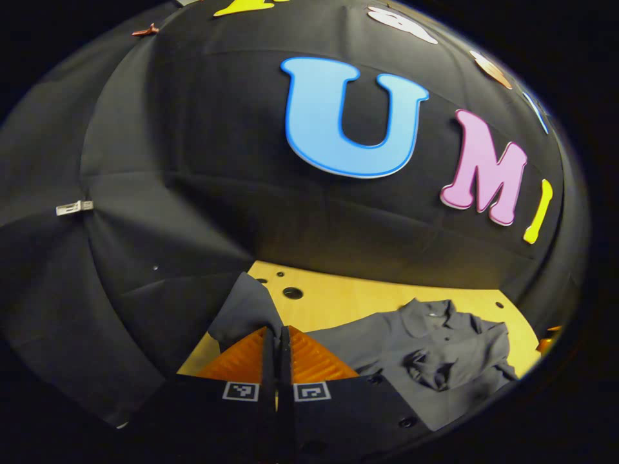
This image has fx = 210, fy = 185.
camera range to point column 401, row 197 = 0.452 metres
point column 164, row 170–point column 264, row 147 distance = 0.270 metres
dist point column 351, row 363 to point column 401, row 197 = 0.417 metres
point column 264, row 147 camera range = 0.399 metres
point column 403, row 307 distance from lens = 0.504 metres
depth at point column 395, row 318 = 0.463 metres
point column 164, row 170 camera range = 0.406 metres
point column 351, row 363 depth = 0.310 metres
